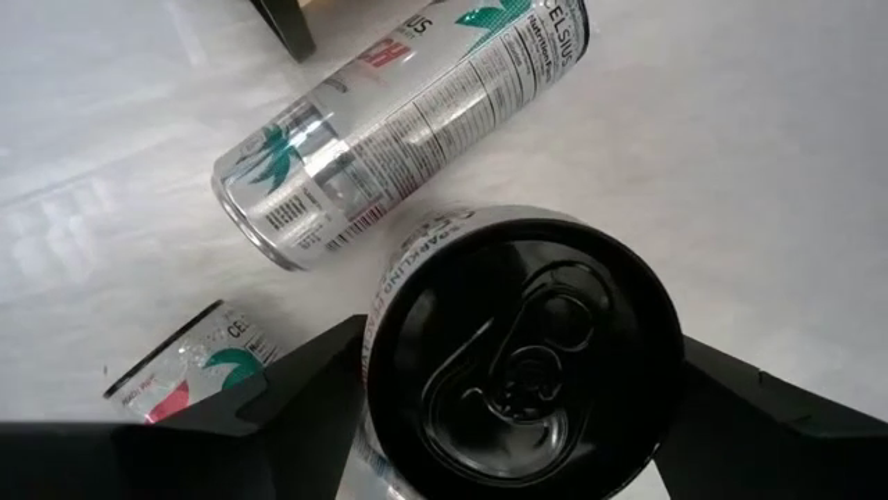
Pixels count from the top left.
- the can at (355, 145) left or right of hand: left
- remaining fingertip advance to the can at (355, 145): 7.1cm
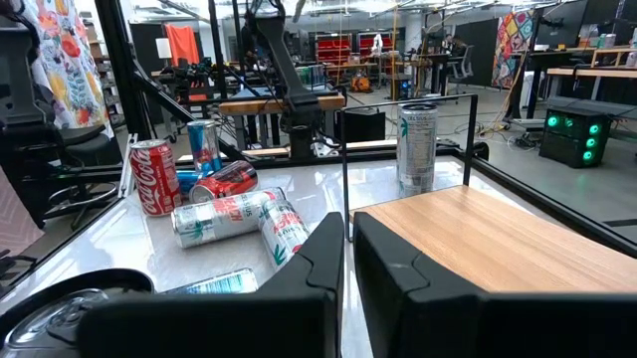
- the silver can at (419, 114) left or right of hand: right
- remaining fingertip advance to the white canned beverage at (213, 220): 27.8cm
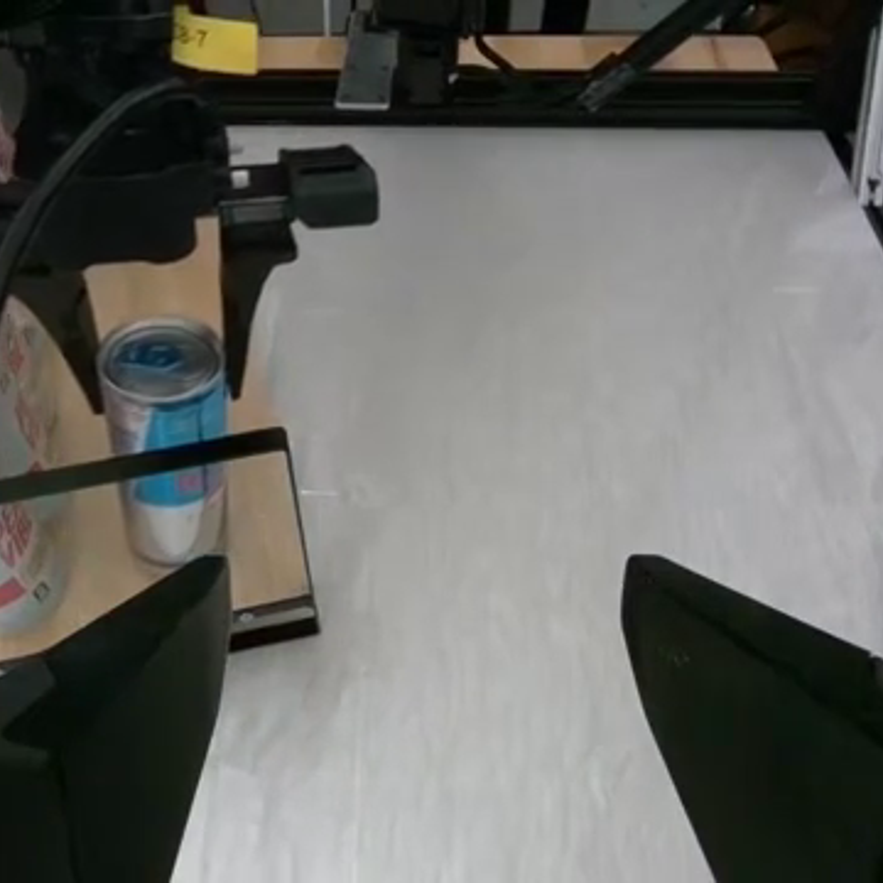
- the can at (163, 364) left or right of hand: left
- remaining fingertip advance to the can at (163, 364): 22.2cm
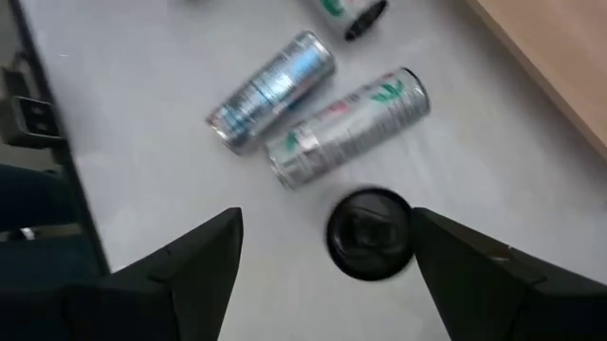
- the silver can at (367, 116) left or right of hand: right
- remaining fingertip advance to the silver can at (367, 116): 18.2cm
